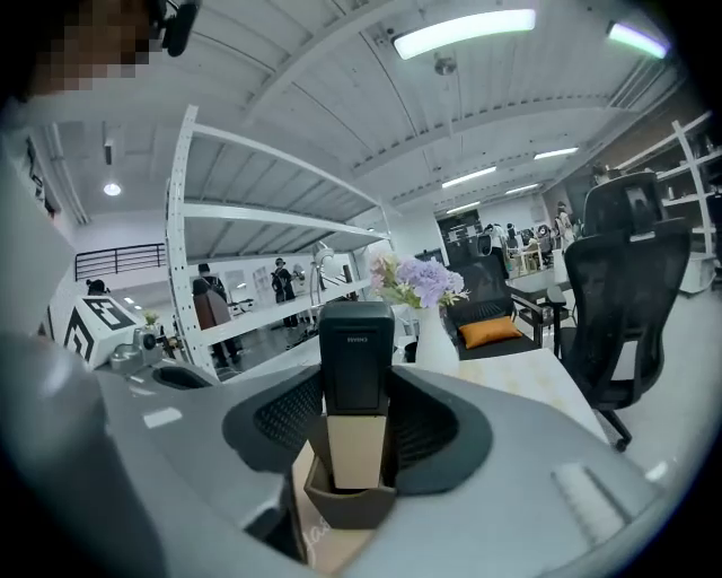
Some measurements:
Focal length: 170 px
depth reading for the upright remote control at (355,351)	0.09 meters
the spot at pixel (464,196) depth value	4.38 meters
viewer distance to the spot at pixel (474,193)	4.22 meters
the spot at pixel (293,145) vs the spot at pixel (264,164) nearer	the spot at pixel (264,164)
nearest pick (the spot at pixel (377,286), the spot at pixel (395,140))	the spot at pixel (377,286)
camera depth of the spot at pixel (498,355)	0.75 meters
